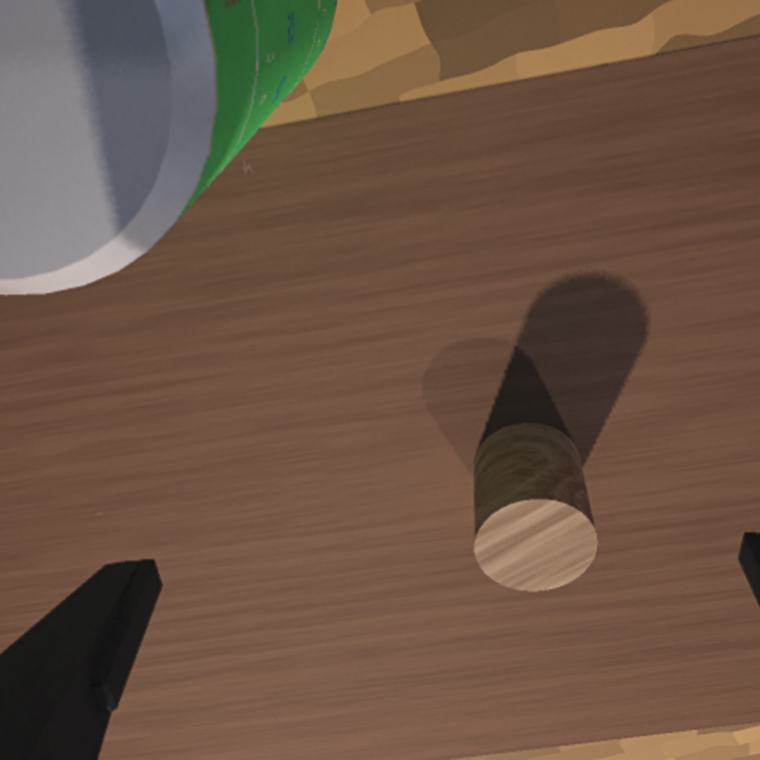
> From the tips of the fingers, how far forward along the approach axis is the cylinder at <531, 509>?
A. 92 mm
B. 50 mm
A
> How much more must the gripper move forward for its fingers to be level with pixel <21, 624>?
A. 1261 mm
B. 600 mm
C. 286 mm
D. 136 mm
D
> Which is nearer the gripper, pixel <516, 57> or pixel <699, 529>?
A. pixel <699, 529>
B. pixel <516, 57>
B
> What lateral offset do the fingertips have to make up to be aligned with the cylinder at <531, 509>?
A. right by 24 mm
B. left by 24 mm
A
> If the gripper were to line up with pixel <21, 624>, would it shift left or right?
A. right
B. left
B
